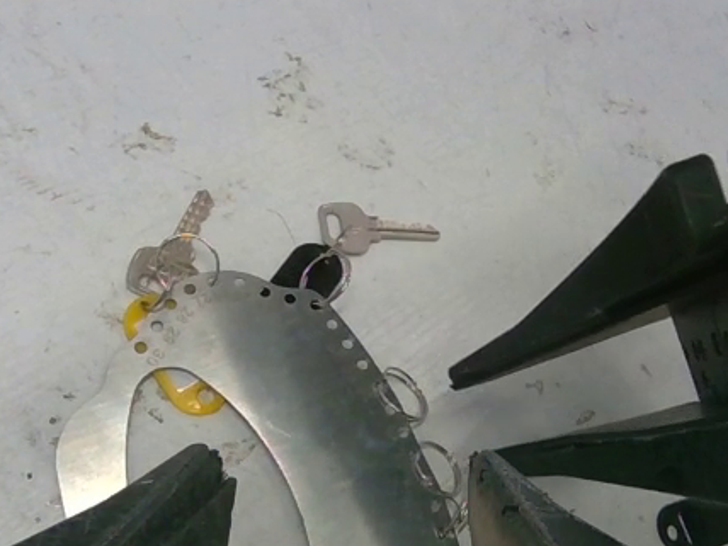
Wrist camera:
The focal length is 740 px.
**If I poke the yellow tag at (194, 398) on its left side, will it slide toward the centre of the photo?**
yes

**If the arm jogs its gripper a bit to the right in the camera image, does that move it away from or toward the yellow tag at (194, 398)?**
away from

